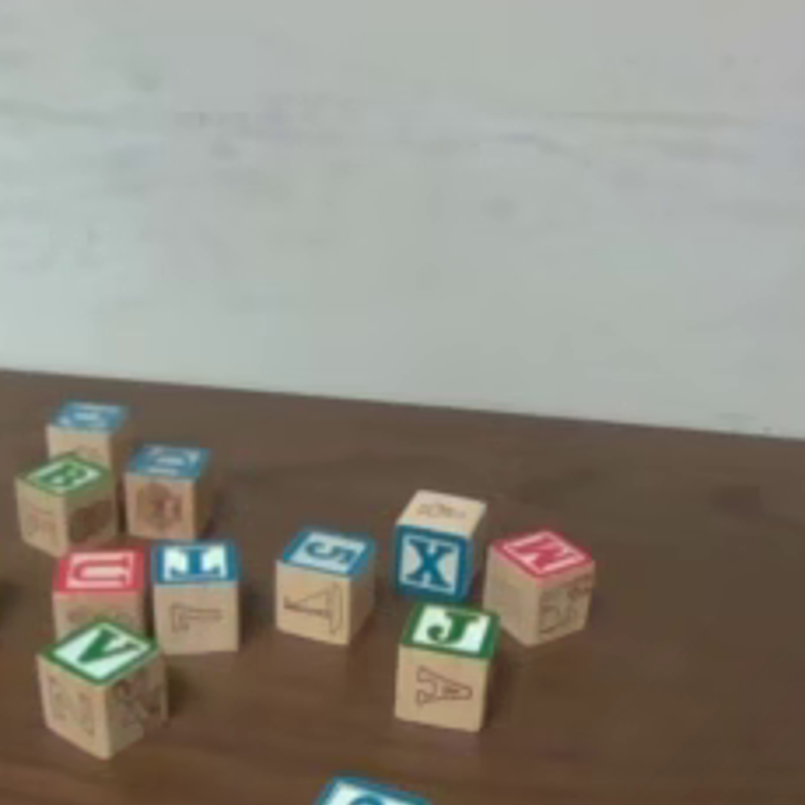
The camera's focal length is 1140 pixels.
How wide is the blue-faced cube at (323, 572) from the gripper's point of view in centimeters? Digits only.
Answer: 3.5
Looking at this photo, what's the depth of the blue-faced cube at (323, 572) in centimeters? Digits only.
Answer: 41.4
